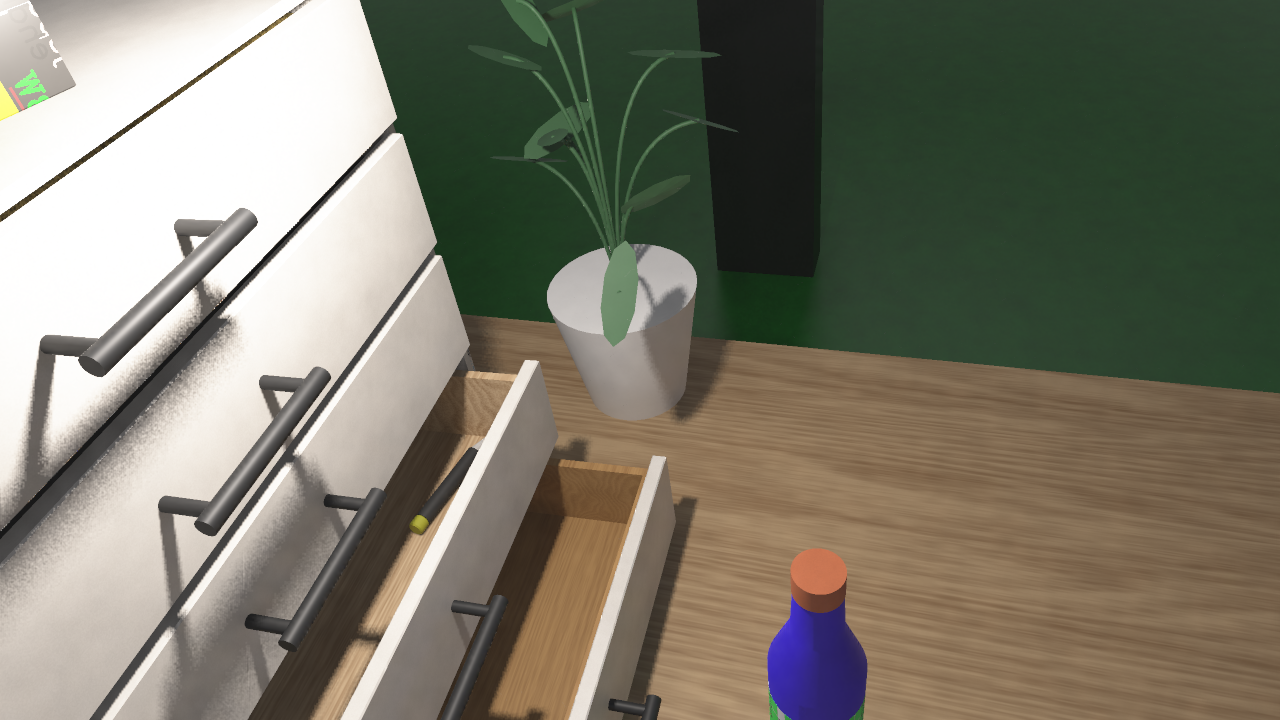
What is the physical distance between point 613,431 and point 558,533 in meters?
0.142

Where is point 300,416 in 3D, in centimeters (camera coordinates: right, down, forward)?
(-17.3, 2.9, 44.9)

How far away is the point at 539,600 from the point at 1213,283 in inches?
73.65

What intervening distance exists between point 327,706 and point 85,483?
0.283 metres

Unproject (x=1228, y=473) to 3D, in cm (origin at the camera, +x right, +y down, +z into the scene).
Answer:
(51.6, 9.9, 77.2)

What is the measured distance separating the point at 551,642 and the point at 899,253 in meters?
1.718

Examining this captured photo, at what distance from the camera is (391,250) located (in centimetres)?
58.5

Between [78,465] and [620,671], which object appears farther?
[620,671]

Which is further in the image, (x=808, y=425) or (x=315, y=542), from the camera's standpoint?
(x=808, y=425)

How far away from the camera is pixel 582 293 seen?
86.3cm

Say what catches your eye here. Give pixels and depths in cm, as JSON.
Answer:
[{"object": "marker", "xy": [444, 490], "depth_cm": 70.7}]

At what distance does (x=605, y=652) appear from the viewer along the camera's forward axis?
0.606 meters

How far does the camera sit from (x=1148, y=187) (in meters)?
2.282

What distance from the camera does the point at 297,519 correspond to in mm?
509

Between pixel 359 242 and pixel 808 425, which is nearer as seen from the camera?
pixel 359 242

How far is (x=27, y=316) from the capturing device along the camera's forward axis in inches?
13.37

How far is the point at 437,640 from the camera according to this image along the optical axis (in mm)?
566

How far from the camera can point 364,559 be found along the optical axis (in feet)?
2.224
